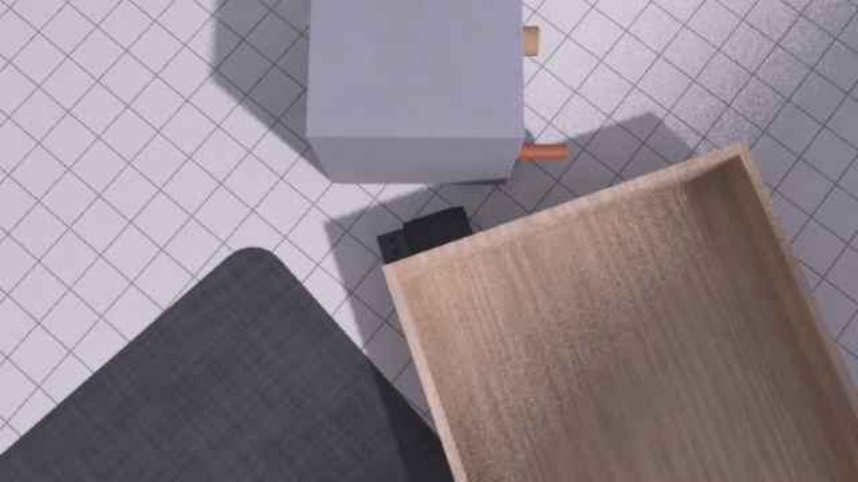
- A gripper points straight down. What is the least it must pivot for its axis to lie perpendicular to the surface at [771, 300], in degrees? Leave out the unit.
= 89
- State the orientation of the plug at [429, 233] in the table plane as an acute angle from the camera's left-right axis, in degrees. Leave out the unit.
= 18
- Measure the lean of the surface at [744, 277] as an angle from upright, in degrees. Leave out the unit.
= 89
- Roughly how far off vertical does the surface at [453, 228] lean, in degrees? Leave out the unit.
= 89
